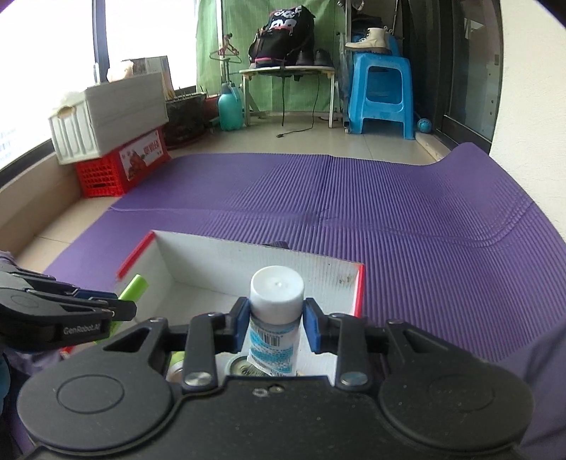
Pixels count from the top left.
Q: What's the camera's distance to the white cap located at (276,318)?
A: Its depth is about 0.123 m.
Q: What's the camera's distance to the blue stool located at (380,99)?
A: Its depth is about 1.141 m.
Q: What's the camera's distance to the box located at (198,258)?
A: Its depth is about 0.344 m.
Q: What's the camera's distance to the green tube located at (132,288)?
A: Its depth is about 0.217 m.
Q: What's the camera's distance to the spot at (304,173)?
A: Its depth is about 0.769 m.
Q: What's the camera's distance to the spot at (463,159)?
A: Its depth is about 0.656 m.
